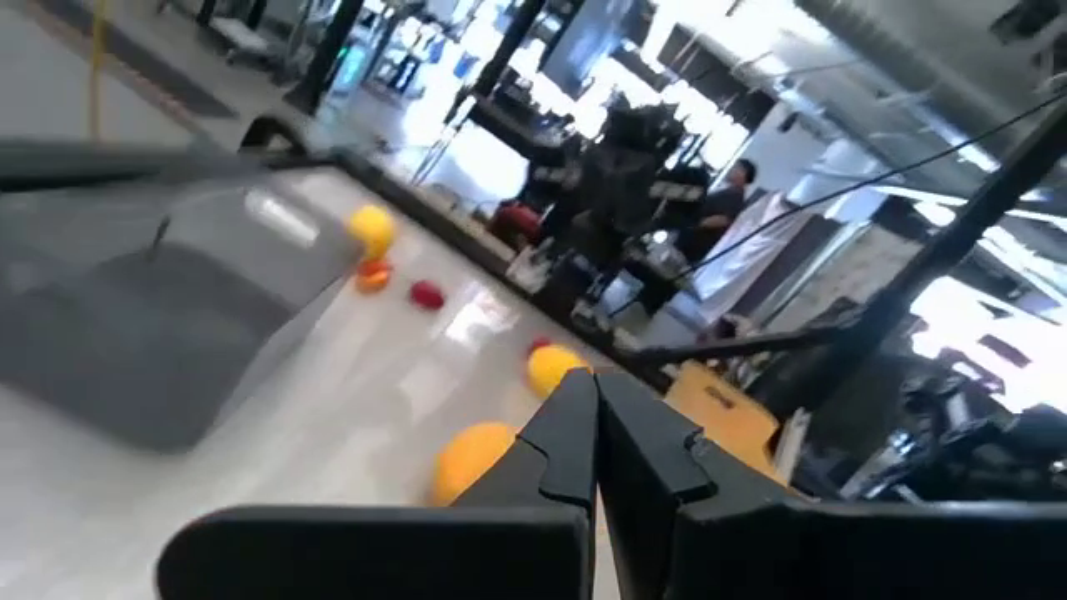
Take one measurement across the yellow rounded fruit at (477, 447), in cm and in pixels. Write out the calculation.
Physical size ≈ 6.2 cm
Edge pixels: (432, 493), (502, 423)
Size in the image = √((502 - 432)² + (493 - 423)²) = 99 px
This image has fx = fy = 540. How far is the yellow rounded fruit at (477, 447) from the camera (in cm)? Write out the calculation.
Depth = focal length · physical size / size in the image = 540 · 6.2 / 99 = 33.8 cm
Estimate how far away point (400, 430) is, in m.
0.38
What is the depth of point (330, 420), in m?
0.35
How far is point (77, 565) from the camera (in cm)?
20.7
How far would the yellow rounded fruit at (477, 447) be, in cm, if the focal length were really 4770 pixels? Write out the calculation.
Depth = focal length · physical size / size in the image = 4770 · 6.2 / 99 = 298.7 cm
